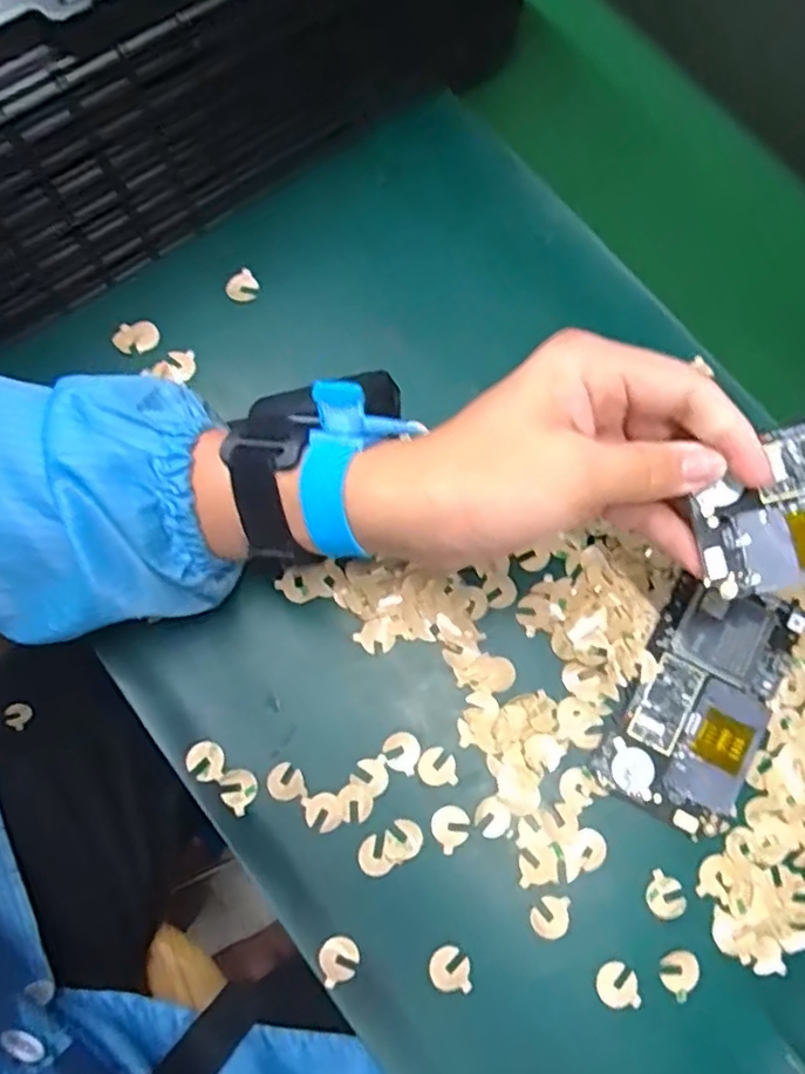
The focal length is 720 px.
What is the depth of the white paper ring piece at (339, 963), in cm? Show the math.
Endpoints: (335, 935), (335, 987)
Actual size ≈ 2.3 cm
Size in the image = 987 - 935 = 52 px
Distance = focal length * actual size / size in the image = 720 * 2.3 / 52 = 31.8 cm
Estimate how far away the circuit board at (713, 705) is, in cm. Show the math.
Endpoints: (777, 597), (670, 821)
Actual size ≈ 12.1 cm
Size in the image = sqrt((777 - 670)^2 + (821 - 597)^2) = 248 px
Distance = focal length * actual size / size in the image = 720 * 12.1 / 248 = 35.1 cm
